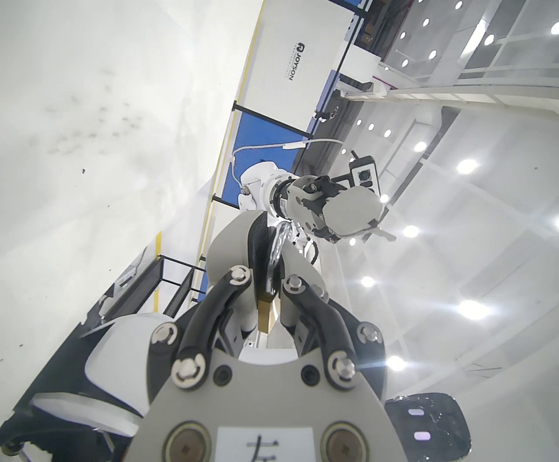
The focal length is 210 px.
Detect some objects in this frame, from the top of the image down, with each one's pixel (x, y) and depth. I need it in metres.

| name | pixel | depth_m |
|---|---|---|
| white partition panel | [298, 42] | 2.452 |
| blue partition panel | [252, 131] | 3.118 |
| white chair | [117, 365] | 0.400 |

